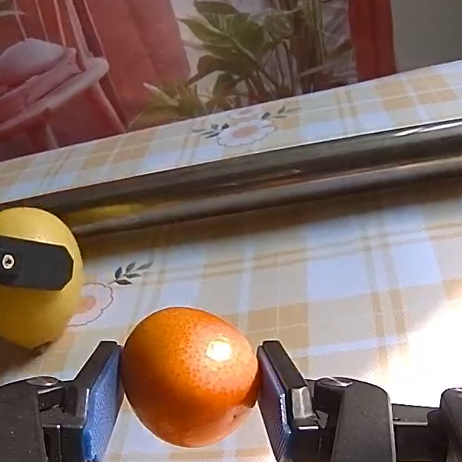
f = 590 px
### Viewed from the camera, which direction does the small orange @ (188, 368) move if it trades places with the big yellow fruit @ (28, 319): left or right?
left

### If the camera fired its flash, would the big yellow fruit @ (28, 319) catch less of that light than the small orange @ (188, 368)?
yes

### If the robot was trying to centre the big yellow fruit @ (28, 319), did its aim overshoot to the right?
yes

